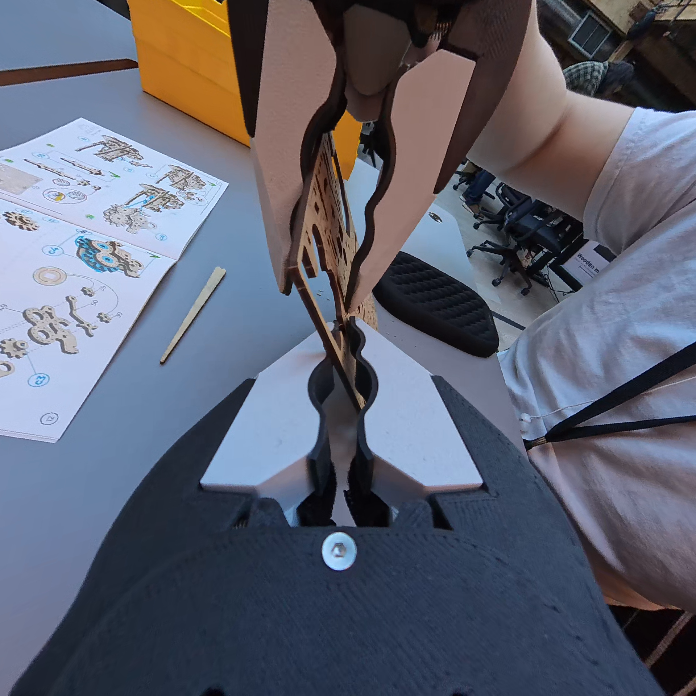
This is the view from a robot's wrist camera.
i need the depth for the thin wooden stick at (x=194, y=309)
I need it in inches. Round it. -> 9 in.
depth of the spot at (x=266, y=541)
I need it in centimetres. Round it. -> 5 cm.
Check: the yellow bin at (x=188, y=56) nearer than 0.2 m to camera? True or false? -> False.
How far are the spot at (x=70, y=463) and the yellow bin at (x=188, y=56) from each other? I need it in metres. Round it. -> 0.45 m.
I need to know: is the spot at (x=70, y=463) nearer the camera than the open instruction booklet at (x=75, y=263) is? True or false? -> True.
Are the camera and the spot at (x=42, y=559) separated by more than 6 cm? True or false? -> True.
